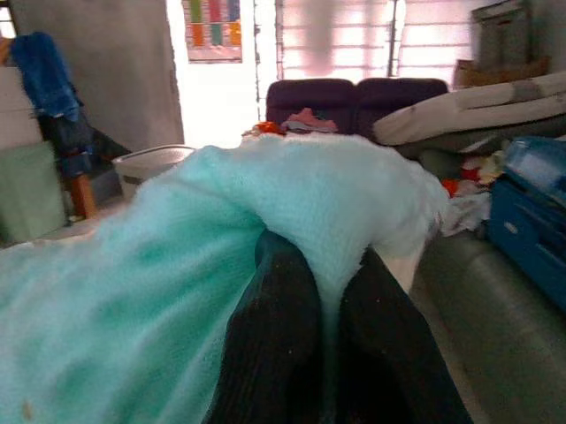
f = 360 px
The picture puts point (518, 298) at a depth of 85.4 cm.
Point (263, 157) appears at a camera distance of 9.9 cm.
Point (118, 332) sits 10.3 cm from the camera.
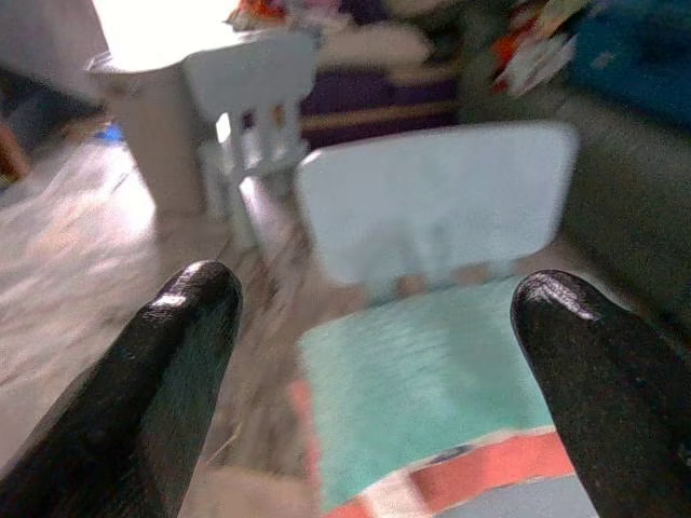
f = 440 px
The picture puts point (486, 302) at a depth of 59.1 cm.
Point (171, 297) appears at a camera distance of 8.2 cm.
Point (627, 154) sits 107.3 cm from the camera.
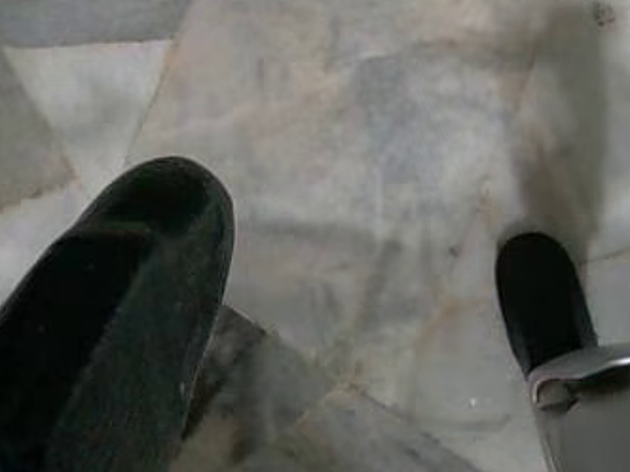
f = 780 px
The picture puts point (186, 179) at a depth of 9.6 cm.
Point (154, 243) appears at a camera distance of 8.2 cm.
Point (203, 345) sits 10.3 cm from the camera.
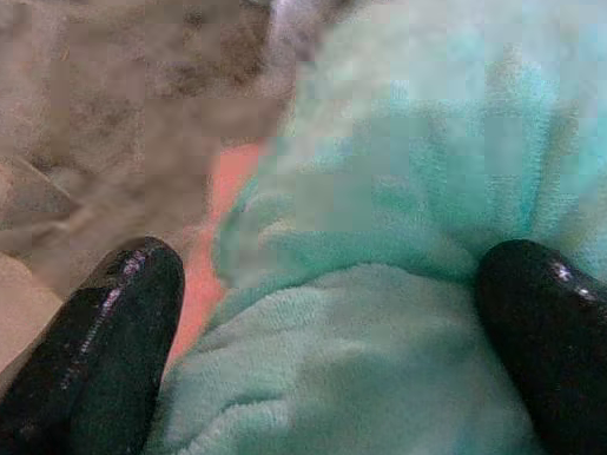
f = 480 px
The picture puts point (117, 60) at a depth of 80.6 cm.
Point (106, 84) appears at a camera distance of 76.8 cm.
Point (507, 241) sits 9.6 cm from the camera.
